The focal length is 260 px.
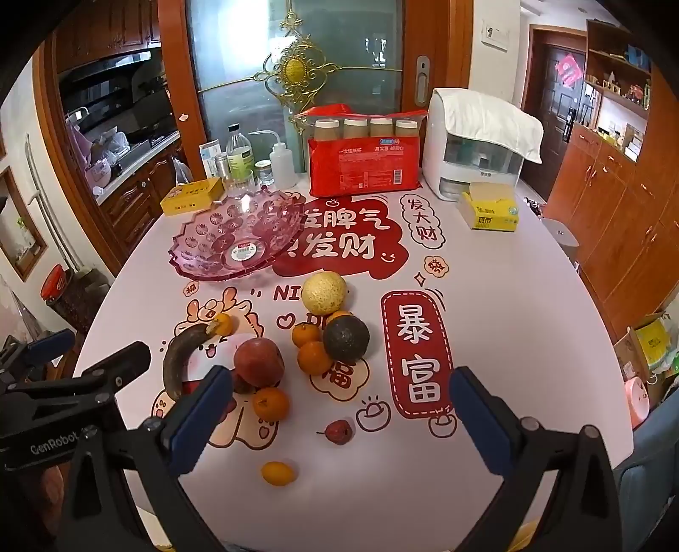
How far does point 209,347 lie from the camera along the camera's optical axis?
14.24 inches

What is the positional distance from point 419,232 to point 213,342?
450mm

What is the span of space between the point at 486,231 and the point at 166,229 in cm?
82.5

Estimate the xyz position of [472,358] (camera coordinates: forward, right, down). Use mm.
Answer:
(340, 195, 97)

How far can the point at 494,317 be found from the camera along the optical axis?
1.260 ft

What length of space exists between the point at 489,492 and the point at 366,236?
49.5cm

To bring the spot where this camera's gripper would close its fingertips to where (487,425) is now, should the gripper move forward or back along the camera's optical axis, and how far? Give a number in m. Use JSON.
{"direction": "back", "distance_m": 0.056}

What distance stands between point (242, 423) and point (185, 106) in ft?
2.75

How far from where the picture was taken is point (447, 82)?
0.49 meters

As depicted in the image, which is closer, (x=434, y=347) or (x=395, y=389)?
(x=395, y=389)

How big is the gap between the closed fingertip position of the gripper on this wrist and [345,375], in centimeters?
21.8

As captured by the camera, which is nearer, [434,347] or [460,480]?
[460,480]

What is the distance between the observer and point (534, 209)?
1.82 metres

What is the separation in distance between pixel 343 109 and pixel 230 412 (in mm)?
636

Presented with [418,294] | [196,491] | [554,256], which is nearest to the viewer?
[196,491]

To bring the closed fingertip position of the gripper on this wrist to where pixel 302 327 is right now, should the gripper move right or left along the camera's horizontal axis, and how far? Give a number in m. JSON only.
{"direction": "left", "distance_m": 0.052}

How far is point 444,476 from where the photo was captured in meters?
0.24

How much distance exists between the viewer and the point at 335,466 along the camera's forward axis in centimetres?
25.8

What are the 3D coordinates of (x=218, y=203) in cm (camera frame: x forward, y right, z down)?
(51.5, -27.4, -20.0)

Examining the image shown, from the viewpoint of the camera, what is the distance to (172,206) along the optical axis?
23.96 inches

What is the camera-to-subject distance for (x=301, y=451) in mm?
270

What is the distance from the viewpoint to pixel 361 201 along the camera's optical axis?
60.8 centimetres

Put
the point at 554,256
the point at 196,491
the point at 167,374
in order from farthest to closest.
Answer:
the point at 554,256
the point at 167,374
the point at 196,491

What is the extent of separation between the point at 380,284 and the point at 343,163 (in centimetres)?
31.3

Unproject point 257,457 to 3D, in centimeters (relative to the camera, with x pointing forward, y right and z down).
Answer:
(26.2, -10.2, 20.4)

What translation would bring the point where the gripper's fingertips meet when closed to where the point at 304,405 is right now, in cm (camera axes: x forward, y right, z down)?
(17.9, -4.8, 10.8)

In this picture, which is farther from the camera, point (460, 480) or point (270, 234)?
point (270, 234)
